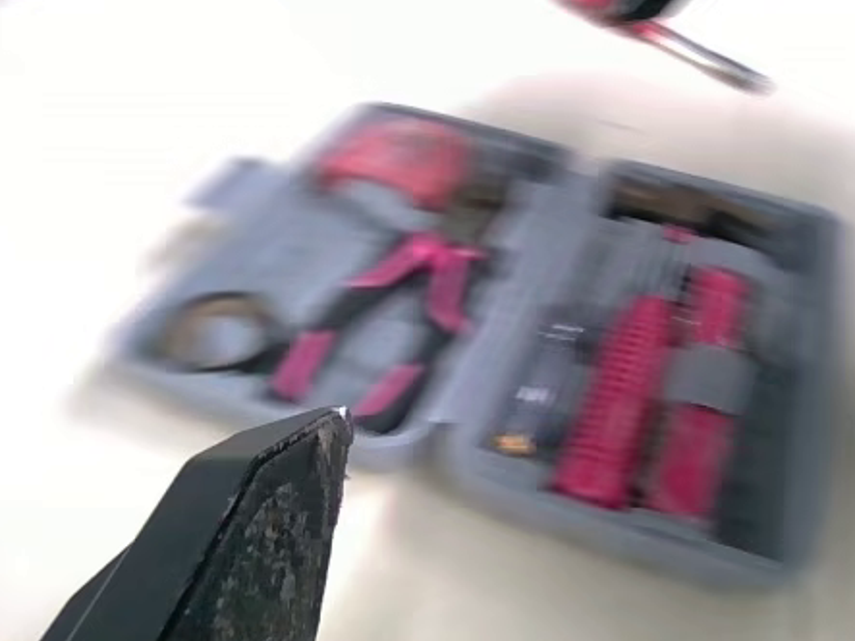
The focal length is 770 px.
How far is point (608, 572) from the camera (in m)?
0.229
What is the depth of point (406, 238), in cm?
31.5
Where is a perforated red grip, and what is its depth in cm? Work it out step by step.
Pixel: (417, 159)
Edge pixels: (335, 145), (467, 173)
Size in the image = √((467 - 335)² + (173 - 145)²) = 135 px
Real size ≈ 6.2 cm
Distance = focal length · real size / size in the image = 770 · 6.2 / 135 = 35.4 cm
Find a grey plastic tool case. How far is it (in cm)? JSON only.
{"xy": [290, 242], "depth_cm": 31.1}
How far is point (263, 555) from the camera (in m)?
0.072
